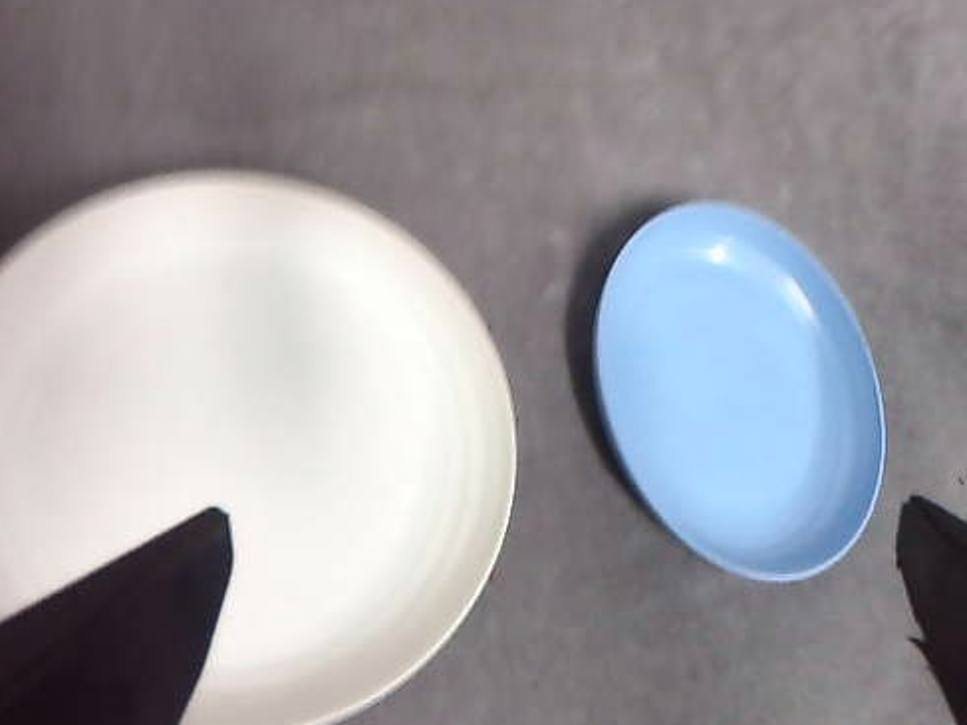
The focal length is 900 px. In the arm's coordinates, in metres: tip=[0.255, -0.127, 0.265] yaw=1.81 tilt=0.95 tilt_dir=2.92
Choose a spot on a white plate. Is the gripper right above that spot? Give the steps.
White plate: pixel (217, 449)
Going straight down, the gripper lands at: (195, 671)
Gap right in the picture ≈ -0.007 m (measured parallel to the ground, though from here the point appears right of the landing spot)
Gap up in the picture ≈ 0.077 m
Picture right, in the arm's axes = (cos(yaw), sin(yaw)) = (cos(1.81), sin(1.81)) = (-0.237, 0.972)
Picture up, in the arm's axes = (-sin(yaw), cos(yaw)) = (-0.972, -0.237)
Move = gap right · picture right + gap up · picture up = -0.007 · (-0.237, 0.972) + 0.077 · (-0.972, -0.237) = (-0.073, -0.025) m
Goal = tip + move = (0.255, -0.127) + (-0.073, -0.025) = (0.182, -0.152) m
Distance to move = √((-0.073)² + (-0.025)²) = 0.077 m
Lined up (within 0.02 m)? 0.077 ≥ 0.02, so no
